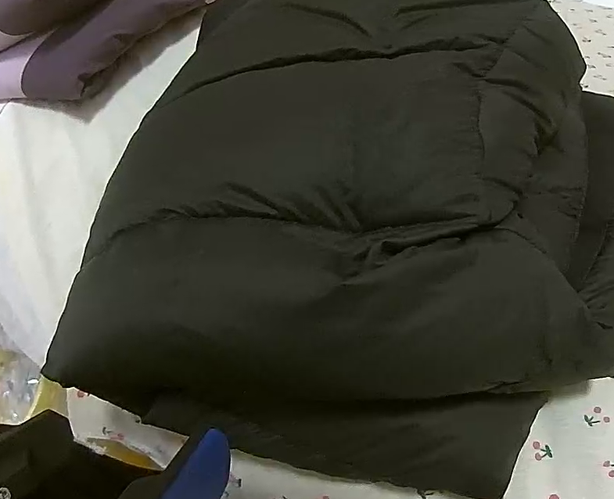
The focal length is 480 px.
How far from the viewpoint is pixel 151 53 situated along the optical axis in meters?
0.356

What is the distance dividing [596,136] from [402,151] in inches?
6.38

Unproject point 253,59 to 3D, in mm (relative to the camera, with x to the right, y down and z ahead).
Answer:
(-28, -87, 212)

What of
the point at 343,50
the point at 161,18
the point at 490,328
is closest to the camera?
the point at 490,328

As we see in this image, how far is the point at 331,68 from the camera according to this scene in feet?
0.622

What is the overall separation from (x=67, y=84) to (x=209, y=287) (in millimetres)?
257

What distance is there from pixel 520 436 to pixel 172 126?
0.630 feet

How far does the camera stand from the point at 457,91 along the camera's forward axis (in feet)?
0.553

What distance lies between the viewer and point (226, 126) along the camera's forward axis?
186mm

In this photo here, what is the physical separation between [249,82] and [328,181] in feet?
0.241

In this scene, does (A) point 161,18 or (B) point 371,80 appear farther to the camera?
(A) point 161,18

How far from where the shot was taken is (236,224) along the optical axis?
0.160m

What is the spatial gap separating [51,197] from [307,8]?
9.82 inches

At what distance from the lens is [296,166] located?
16.2 cm

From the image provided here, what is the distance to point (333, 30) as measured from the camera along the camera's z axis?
0.206 meters

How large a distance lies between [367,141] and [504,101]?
5.9 centimetres

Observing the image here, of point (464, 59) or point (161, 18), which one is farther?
point (161, 18)

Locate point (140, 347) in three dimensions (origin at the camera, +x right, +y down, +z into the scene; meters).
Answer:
(-0.059, 0.032, 0.159)

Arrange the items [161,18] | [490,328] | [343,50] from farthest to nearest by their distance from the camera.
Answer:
[161,18] > [343,50] > [490,328]

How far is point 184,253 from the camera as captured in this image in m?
0.161

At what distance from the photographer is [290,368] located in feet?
0.495

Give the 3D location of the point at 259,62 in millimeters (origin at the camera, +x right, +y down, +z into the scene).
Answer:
(-25, -85, 209)
